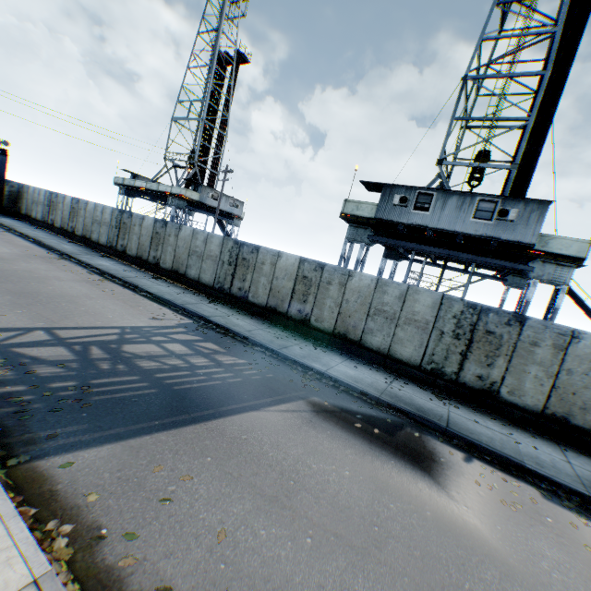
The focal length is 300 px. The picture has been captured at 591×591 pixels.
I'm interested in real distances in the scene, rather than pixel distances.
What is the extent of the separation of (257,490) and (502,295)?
921 inches

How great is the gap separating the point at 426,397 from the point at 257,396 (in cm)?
586

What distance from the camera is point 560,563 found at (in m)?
4.71

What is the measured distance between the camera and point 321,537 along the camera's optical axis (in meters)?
4.09

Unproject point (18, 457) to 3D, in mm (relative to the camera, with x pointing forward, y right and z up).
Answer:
(4102, -3852, -2249)

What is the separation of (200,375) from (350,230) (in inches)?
504

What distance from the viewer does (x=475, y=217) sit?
13.3m

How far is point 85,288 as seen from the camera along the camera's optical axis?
1265cm

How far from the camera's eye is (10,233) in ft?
69.2

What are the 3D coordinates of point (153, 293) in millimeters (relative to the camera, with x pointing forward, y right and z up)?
(14070, -6749, 110)

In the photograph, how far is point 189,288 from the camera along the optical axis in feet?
55.6

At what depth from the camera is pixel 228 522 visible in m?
3.96

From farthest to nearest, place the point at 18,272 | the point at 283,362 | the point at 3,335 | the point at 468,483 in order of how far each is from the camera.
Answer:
the point at 18,272
the point at 283,362
the point at 3,335
the point at 468,483

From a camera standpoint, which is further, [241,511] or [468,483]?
[468,483]

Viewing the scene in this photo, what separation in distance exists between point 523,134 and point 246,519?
2195cm

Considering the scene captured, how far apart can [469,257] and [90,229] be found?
84.2 ft

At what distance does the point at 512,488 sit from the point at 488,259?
10.7 m

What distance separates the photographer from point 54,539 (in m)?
3.25

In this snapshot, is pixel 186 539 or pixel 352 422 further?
pixel 352 422

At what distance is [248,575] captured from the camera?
3.39 m

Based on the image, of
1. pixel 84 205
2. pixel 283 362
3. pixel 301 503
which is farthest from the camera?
pixel 84 205

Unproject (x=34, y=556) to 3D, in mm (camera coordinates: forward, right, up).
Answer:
(2891, -2552, -2552)

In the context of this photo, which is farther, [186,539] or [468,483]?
[468,483]
